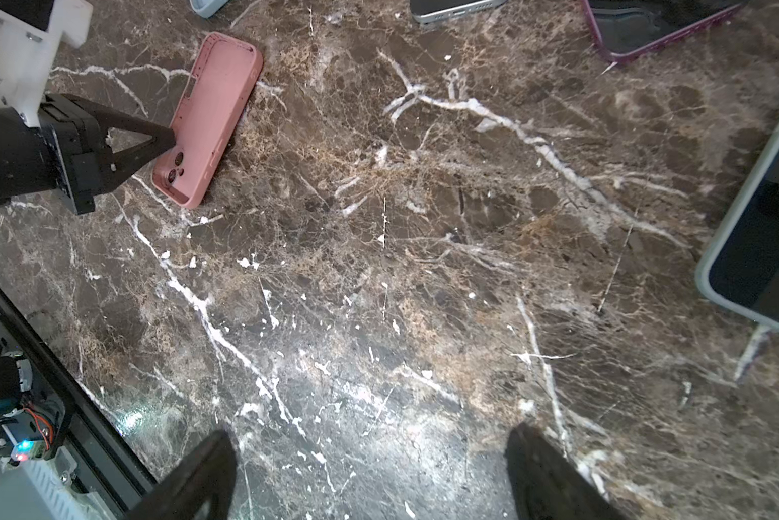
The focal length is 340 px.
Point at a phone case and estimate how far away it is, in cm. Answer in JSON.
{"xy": [226, 68], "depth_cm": 31.6}
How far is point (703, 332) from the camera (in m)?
0.174
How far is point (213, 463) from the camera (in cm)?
8.3
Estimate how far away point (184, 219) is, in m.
0.328
